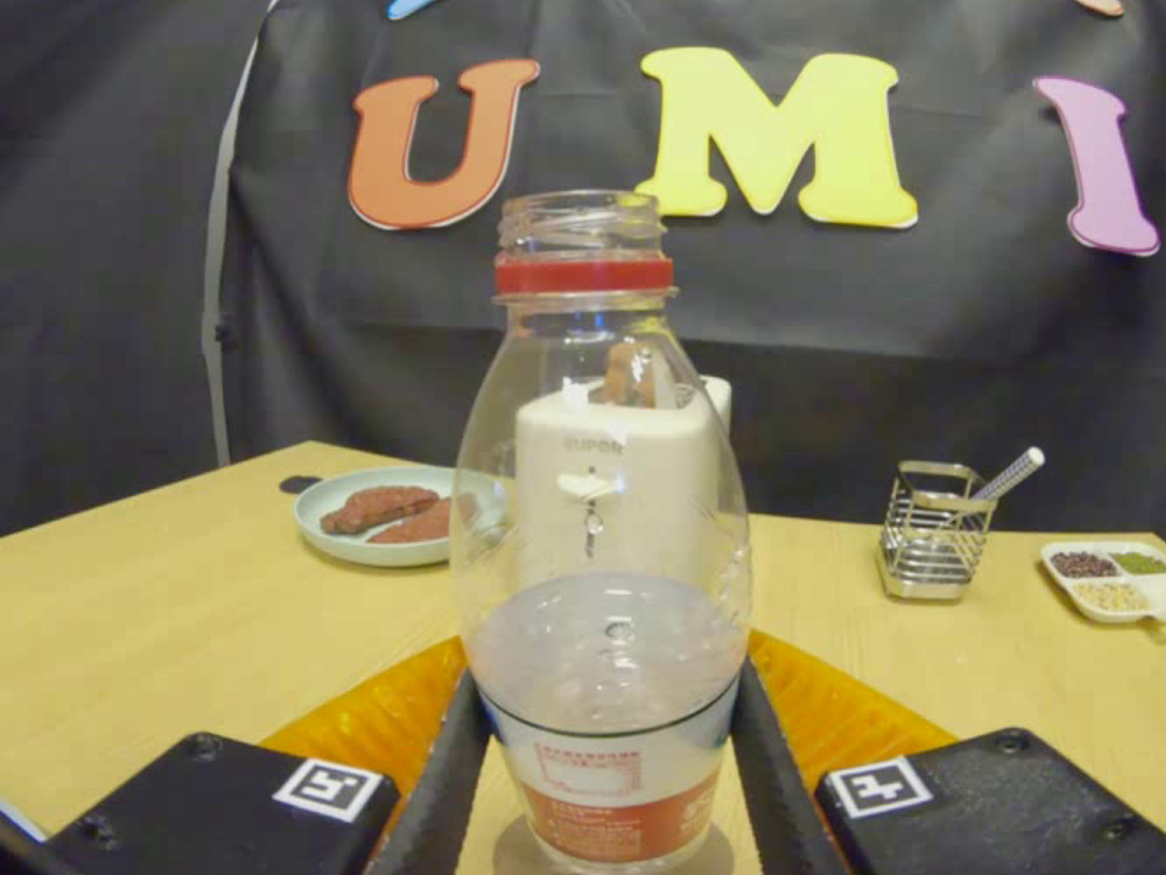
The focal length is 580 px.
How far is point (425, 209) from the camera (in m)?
0.765
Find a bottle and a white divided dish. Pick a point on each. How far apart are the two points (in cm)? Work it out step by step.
Bottle: pixel (600, 547), depth: about 9.3 cm
White divided dish: pixel (328, 495), depth: about 55.4 cm
Gap across the image: about 30.0 cm
Depth gap = 55.4 - 9.3 = 46.1 cm
Distance = sqrt(gap across the image^2 + depth gap^2) = sqrt(30.0^2 + 46.1^2) = 55.0 cm
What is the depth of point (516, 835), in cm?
18.0
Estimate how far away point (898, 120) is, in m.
0.542
